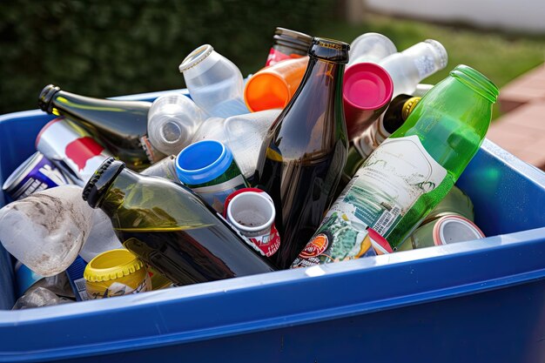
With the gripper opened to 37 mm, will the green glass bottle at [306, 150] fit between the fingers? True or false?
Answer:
False
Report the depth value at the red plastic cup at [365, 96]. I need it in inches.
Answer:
Roughly 36.4 in
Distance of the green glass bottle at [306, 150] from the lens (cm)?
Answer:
Roughly 84.6 cm
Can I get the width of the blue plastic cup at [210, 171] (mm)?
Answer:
Roughly 60 mm
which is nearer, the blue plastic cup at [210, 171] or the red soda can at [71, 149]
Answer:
The blue plastic cup
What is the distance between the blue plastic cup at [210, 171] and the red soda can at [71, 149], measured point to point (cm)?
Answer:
Roughly 23.3 cm
